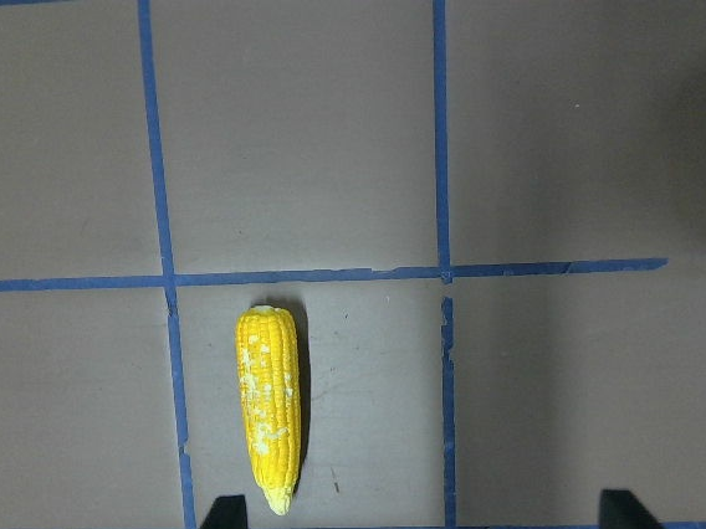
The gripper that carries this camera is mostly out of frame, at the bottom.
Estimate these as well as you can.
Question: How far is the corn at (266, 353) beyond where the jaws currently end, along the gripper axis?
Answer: 29.2 cm

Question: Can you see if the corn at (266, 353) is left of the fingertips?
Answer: yes

